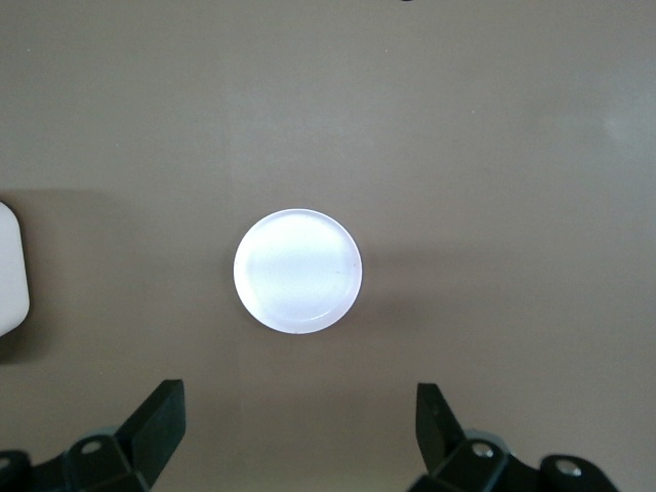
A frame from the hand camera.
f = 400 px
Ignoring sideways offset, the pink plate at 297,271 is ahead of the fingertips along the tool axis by 43 centimeters.
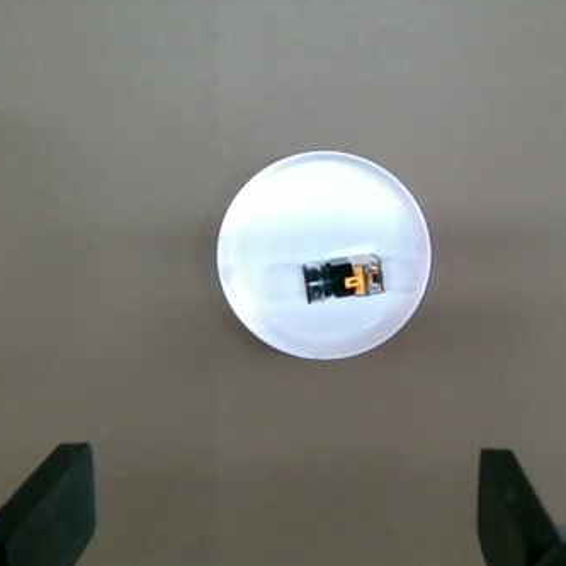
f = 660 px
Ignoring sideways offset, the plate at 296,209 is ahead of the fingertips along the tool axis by 42 centimeters.
